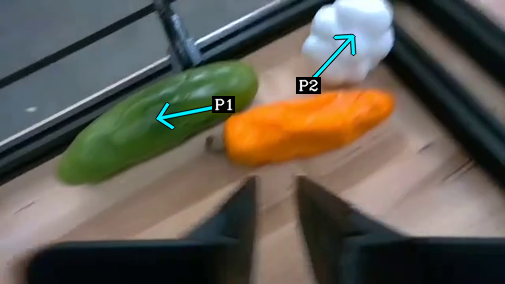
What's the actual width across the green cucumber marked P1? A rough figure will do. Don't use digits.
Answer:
Five centimetres.
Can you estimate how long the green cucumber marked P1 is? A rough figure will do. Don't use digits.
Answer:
Sixteen centimetres.
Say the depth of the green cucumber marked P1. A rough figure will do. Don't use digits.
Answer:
Eighteen centimetres.
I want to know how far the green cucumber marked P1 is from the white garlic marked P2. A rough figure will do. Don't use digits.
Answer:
Fourteen centimetres.
